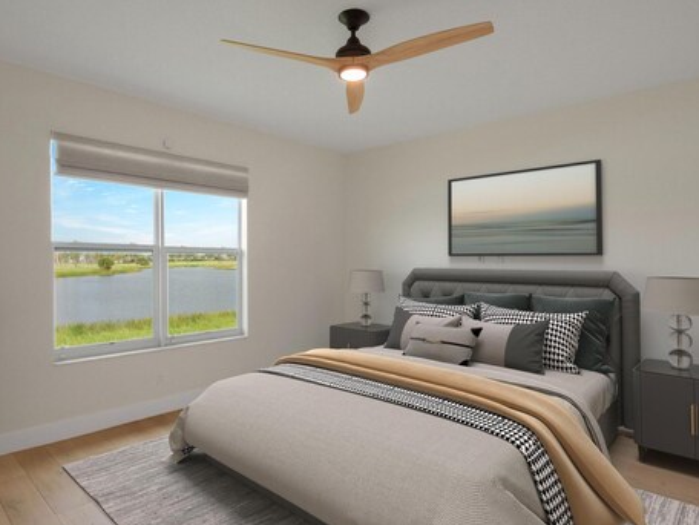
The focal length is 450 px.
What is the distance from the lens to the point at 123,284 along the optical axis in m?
3.44

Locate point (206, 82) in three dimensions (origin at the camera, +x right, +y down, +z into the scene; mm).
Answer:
(-1023, -1281, 3040)

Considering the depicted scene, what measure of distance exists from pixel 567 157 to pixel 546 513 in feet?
9.29

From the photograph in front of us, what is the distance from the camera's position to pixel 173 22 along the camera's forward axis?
225 centimetres

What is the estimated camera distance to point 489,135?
412 centimetres

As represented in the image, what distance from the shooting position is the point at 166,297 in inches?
146

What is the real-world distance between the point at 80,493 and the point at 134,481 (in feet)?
0.88

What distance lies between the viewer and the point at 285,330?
4.57 meters

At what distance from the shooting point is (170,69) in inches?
112

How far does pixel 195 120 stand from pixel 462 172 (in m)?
2.49

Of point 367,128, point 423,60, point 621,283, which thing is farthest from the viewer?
point 367,128

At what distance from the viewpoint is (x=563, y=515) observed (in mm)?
1870

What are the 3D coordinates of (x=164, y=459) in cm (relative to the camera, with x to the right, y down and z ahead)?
(-116, 122, 275)

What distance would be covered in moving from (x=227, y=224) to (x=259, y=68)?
1.71 meters

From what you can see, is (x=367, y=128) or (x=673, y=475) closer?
(x=673, y=475)

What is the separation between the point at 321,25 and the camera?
231 cm

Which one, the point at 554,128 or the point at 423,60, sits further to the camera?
the point at 554,128

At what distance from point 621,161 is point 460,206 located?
1.28m

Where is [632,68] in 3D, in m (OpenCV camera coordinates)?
(1.83, -1.27, 3.01)

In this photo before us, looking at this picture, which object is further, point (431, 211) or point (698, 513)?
point (431, 211)

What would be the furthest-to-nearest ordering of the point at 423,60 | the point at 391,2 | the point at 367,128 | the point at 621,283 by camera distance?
the point at 367,128
the point at 621,283
the point at 423,60
the point at 391,2

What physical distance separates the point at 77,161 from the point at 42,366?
1430mm

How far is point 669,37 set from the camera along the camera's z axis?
2.60 metres
